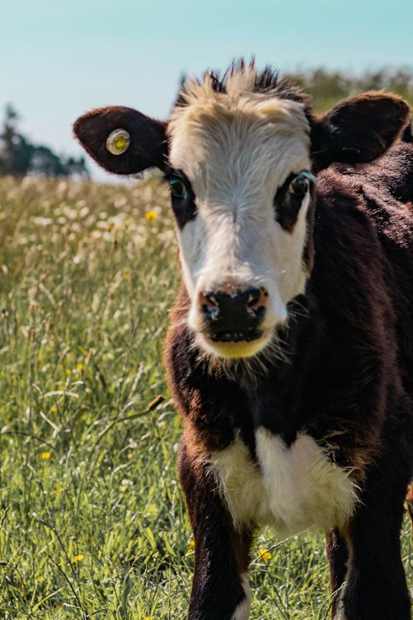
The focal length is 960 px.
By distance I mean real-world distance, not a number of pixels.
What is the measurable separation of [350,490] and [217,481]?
433mm

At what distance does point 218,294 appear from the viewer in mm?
2696

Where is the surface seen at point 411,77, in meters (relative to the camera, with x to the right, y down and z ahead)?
(15.99, -18.07, 73.11)

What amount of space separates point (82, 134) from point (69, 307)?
3.64 meters

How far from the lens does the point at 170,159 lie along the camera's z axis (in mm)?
3170

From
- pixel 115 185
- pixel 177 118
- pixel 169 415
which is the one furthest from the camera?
pixel 115 185

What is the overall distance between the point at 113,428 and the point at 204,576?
90.0 inches

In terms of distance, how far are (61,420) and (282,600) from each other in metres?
1.95

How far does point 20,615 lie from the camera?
3.96m

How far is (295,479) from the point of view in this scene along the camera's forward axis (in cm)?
309

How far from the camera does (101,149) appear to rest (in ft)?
11.1

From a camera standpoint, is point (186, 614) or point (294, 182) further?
point (186, 614)

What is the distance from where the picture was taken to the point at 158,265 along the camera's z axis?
26.2ft

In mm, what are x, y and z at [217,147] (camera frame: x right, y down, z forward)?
(35, -520, 3042)

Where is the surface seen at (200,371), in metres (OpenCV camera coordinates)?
(-0.02, 0.20, 3.21)

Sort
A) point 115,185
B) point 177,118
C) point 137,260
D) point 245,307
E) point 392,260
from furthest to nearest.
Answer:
point 115,185 > point 137,260 > point 392,260 > point 177,118 > point 245,307

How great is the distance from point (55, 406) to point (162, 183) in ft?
7.79

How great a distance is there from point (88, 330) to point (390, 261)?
9.78 feet

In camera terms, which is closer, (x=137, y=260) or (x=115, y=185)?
(x=137, y=260)

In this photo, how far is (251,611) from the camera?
4131 millimetres

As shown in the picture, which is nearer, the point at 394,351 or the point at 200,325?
the point at 200,325

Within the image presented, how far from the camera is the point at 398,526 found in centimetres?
324

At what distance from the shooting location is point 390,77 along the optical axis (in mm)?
68504
